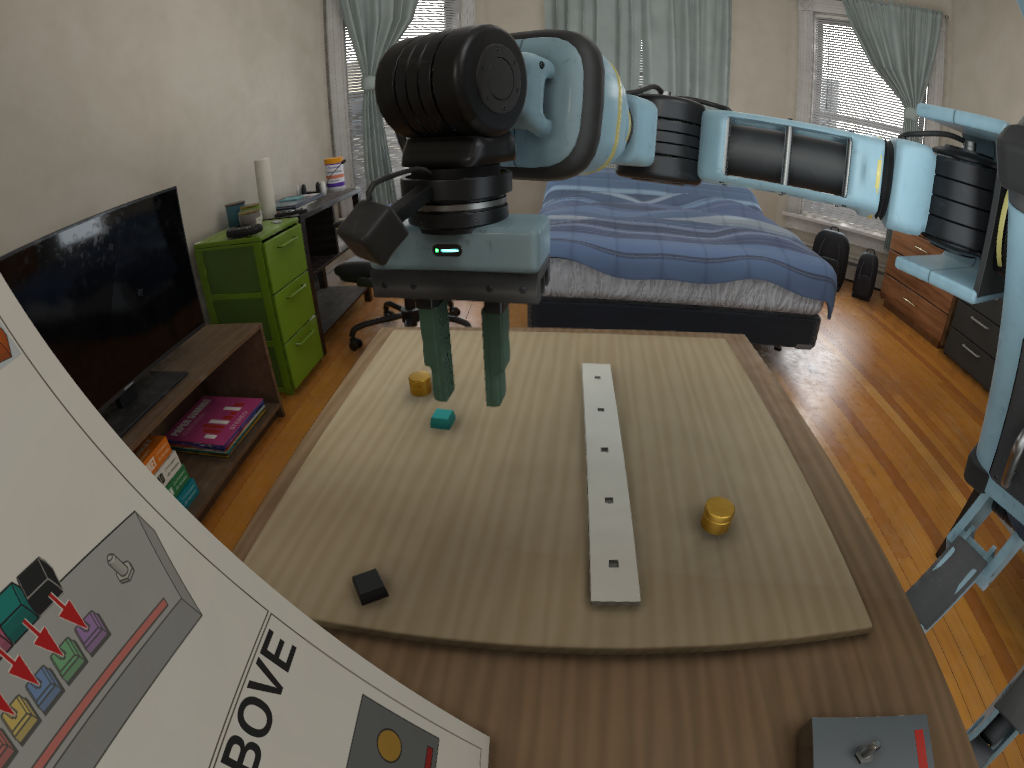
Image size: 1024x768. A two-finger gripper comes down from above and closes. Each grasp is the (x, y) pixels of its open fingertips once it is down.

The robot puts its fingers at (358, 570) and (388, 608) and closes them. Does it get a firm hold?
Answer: Yes

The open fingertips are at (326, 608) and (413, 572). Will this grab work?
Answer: Yes

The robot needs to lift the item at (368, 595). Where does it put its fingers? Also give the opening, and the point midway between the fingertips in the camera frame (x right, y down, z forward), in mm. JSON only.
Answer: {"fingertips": [[340, 600], [399, 579]], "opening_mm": 39, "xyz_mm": [-88, 127, 292]}

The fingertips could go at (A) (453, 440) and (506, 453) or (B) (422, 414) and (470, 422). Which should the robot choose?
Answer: B

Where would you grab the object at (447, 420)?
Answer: [[435, 443], [444, 403]]

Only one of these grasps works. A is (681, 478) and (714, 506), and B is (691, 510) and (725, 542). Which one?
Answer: B

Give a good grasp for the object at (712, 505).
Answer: [[687, 513], [744, 530]]

